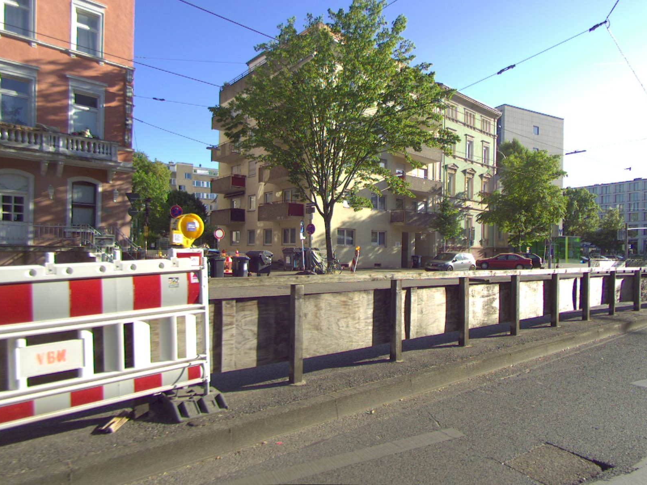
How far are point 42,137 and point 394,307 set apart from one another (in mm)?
17108

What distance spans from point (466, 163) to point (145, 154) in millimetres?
49039

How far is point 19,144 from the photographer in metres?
15.5

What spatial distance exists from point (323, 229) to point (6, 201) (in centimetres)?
1752

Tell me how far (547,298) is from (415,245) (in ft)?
101

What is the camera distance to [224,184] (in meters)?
33.2

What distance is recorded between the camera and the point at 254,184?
106 feet

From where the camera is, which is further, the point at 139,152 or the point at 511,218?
the point at 139,152

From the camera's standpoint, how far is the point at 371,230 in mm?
31799

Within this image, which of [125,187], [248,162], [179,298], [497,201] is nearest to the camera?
[179,298]

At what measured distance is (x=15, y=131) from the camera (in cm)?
1535

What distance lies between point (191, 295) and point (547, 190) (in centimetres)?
4024

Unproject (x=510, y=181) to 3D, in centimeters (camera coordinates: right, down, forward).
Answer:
(1863, -585, 4018)

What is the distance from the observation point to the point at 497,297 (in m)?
6.40

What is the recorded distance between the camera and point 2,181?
52.1 ft

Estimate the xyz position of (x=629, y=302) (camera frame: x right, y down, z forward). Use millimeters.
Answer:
(7514, 1410, 9947)

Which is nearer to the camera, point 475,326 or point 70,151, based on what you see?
point 475,326

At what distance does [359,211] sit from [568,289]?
73.8 feet

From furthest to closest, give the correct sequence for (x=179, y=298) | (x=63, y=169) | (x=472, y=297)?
(x=63, y=169)
(x=472, y=297)
(x=179, y=298)

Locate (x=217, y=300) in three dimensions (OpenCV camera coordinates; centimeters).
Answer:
(-91, 48, 341)

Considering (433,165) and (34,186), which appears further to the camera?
(433,165)

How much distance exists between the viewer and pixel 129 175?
18894 millimetres

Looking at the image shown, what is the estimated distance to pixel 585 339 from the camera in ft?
22.3
